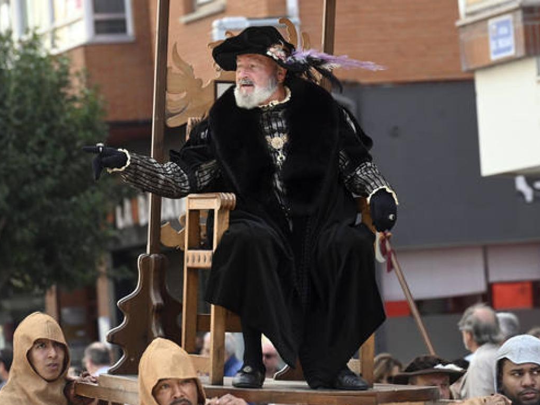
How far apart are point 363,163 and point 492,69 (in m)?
15.5

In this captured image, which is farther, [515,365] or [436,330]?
[436,330]

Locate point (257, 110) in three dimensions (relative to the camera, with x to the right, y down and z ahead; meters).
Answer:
(-0.05, -0.39, 14.92)

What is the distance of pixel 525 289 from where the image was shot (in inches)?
1593

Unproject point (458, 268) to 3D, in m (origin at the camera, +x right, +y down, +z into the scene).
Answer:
(2.20, 0.77, 41.16)

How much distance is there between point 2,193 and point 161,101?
941 inches

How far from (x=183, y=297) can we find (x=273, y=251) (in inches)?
43.9

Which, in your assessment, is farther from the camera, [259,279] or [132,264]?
[132,264]

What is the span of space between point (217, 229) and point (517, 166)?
50.1 feet

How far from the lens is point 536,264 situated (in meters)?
40.7

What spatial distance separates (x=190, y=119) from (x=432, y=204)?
78.2ft

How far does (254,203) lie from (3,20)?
125 ft

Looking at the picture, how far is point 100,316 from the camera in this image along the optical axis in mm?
51460

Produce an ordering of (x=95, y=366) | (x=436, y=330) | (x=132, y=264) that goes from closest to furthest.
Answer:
(x=95, y=366) < (x=436, y=330) < (x=132, y=264)

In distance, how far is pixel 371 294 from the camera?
14446mm

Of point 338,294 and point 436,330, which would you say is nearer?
point 338,294

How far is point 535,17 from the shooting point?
1117 inches

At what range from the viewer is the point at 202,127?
15404 millimetres

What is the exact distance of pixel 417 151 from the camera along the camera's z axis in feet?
133

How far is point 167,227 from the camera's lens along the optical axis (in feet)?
54.8

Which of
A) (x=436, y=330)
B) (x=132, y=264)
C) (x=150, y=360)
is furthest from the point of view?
(x=132, y=264)

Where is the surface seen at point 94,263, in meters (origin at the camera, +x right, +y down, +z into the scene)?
(-2.17, 0.75, 43.51)

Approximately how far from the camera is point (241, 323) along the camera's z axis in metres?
14.4
